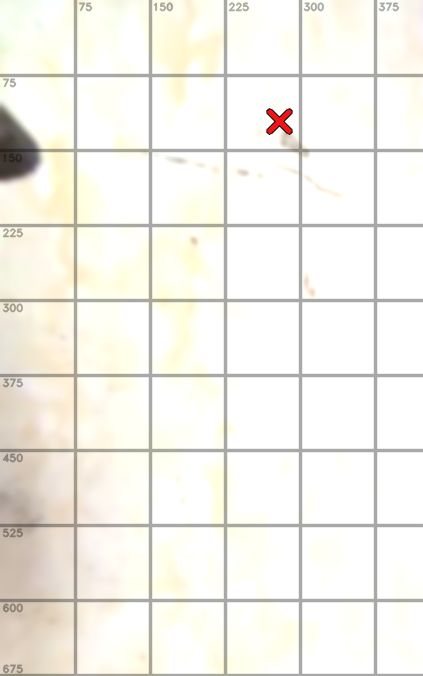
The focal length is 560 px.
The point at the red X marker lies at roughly 13.1 inches from the camera.
